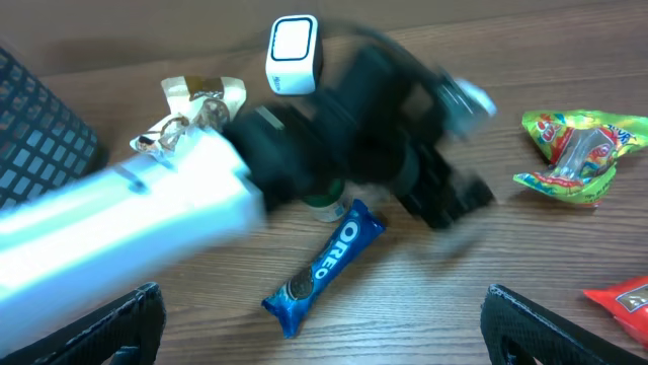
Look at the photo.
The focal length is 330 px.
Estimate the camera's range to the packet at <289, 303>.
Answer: Around 40.9 cm.
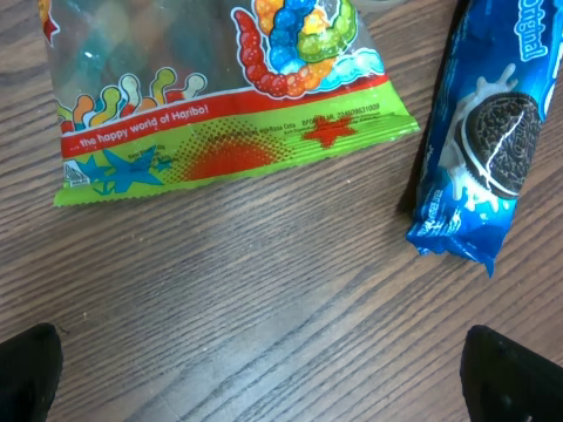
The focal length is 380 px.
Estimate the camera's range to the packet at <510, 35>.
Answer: Around 17.2 cm.
